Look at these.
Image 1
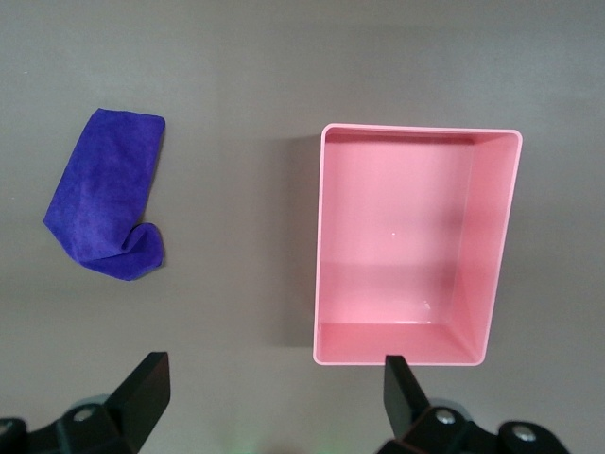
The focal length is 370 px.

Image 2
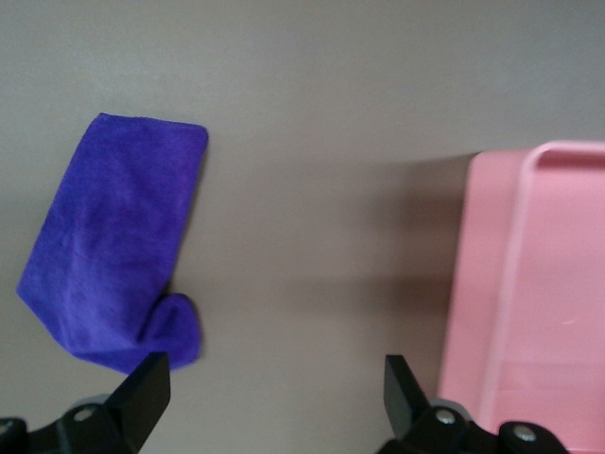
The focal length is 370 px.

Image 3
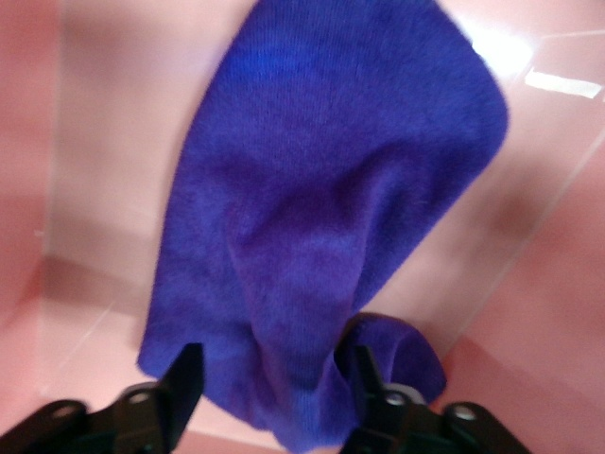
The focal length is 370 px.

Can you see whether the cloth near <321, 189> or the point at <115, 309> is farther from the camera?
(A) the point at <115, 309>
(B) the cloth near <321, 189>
(A) the point at <115, 309>
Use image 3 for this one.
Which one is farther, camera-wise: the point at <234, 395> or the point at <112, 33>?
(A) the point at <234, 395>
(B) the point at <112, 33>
(A) the point at <234, 395>
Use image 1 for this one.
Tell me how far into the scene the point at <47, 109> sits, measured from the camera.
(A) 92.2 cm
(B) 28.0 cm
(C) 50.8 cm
(C) 50.8 cm
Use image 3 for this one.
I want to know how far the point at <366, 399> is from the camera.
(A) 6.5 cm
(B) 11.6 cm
(B) 11.6 cm
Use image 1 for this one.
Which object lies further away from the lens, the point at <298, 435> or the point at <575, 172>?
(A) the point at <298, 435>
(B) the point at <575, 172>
(A) the point at <298, 435>
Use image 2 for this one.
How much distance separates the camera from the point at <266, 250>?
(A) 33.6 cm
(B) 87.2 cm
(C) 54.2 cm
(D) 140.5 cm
(A) 33.6 cm
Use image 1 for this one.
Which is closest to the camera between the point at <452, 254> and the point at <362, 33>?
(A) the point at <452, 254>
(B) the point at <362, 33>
(B) the point at <362, 33>
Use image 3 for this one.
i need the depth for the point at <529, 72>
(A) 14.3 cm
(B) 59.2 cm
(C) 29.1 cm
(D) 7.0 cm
(A) 14.3 cm
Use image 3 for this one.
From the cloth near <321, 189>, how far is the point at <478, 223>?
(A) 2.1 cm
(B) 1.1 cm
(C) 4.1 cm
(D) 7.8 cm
(D) 7.8 cm
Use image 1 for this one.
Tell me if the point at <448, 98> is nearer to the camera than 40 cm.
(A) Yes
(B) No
(B) No
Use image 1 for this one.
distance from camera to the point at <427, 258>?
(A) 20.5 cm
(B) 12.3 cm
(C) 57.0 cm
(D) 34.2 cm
(C) 57.0 cm
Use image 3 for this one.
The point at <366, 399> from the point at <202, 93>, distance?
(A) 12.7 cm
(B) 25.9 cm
(A) 12.7 cm
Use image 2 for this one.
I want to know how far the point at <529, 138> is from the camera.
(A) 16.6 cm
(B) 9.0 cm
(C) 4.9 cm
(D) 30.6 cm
(D) 30.6 cm
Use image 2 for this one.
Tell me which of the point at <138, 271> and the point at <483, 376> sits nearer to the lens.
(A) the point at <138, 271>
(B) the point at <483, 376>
(B) the point at <483, 376>
